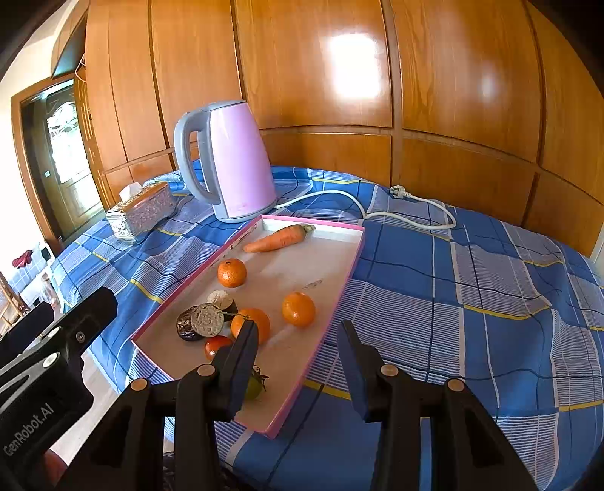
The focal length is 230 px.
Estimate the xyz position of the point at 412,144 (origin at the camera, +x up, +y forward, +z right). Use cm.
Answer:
(27.1, 43.0, 26.3)

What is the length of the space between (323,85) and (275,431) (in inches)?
24.12

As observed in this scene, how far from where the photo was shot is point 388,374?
0.236ft

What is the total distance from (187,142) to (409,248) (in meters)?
0.41

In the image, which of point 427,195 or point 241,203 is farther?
point 427,195

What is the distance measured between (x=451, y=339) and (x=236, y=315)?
0.24 m

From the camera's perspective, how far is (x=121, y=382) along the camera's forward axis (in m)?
0.20

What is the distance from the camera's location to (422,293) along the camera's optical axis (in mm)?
275

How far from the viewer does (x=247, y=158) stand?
399 mm

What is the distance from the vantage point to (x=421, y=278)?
29.6 cm

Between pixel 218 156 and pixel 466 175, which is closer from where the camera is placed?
pixel 218 156

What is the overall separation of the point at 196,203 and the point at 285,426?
0.59 metres

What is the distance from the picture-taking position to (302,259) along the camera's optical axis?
0.34 metres

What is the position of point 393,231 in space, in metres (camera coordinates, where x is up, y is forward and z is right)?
(0.056, 0.374, 0.167)

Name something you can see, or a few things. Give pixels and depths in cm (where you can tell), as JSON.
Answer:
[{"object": "pink-rimmed tray", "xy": [341, 260], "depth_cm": 32.9}, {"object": "carrot", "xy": [275, 240], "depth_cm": 35.4}, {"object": "blue checked cloth", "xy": [453, 286], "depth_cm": 27.7}, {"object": "pink kettle", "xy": [237, 166], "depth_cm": 39.7}, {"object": "white cord", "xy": [408, 219]}]

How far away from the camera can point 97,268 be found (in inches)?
16.09

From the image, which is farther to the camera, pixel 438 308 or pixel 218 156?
pixel 218 156

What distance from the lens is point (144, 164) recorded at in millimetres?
800
